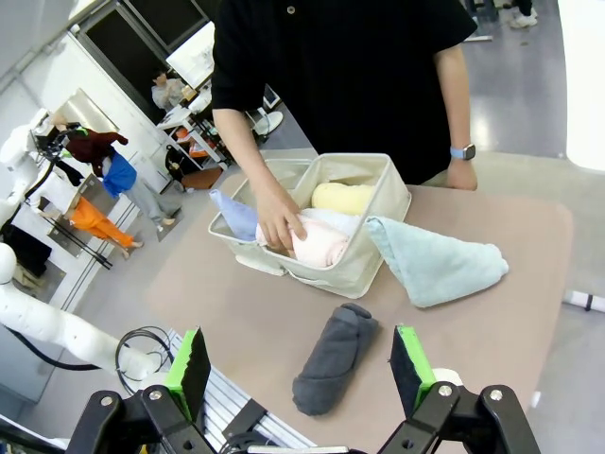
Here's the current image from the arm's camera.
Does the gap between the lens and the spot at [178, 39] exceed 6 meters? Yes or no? no
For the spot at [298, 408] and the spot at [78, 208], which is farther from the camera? spot at [78, 208]
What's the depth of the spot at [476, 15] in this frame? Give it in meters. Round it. 2.9
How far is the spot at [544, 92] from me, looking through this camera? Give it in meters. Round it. 1.8
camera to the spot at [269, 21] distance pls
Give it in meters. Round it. 0.6
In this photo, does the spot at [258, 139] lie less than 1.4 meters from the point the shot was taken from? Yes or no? no
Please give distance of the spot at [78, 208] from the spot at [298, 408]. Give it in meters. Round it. 3.6
